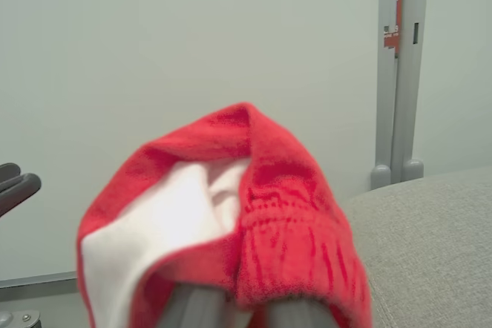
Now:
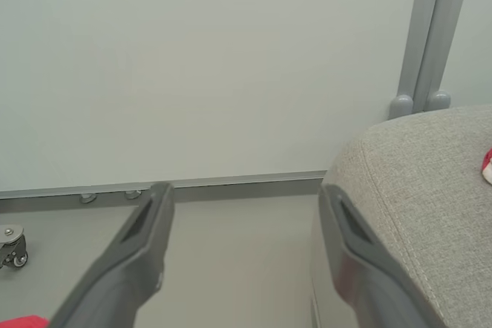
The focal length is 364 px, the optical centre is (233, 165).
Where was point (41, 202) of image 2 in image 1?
[54, 287]
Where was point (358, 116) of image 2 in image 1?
[344, 186]
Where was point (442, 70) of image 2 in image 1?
[412, 142]
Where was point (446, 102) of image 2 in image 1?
[419, 168]
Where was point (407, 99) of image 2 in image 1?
[385, 168]
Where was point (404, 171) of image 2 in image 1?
[376, 239]
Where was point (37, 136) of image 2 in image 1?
[54, 224]
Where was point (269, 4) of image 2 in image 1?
[255, 99]
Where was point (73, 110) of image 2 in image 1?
[87, 198]
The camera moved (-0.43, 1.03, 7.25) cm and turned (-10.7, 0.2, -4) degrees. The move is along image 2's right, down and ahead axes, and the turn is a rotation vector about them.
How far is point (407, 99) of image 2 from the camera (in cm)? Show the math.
Same point in image 1: (385, 168)
Lens distortion: small
With the camera's turn undone = (385, 168) rotated by (10.7, -0.2, 4) degrees = (387, 110)
Parallax in x = 387 - 407 = -20 px
Pixels from centre = 387 - 233 = 154 px
Depth = (focal length * move right - pixels from centre * move ahead) / parallax = (364 * (-0.43) - 154 * 7.25) / (-20) = (-156.52 - 1116.5) / (-20) = -1273.02 / (-20) = 63.7 cm
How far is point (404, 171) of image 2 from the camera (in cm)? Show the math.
Same point in image 1: (376, 239)
Lens distortion: small
With the camera's turn undone = (376, 239) rotated by (10.7, -0.2, 4) degrees = (368, 179)
Parallax in x = 368 - 404 = -36 px
Pixels from centre = 368 - 233 = 135 px
Depth = (focal length * move right - pixels from centre * move ahead) / parallax = (364 * (-0.43) - 135 * 7.25) / (-36) = (-156.52 - 978.75) / (-36) = -1135.27 / (-36) = 31.5 cm
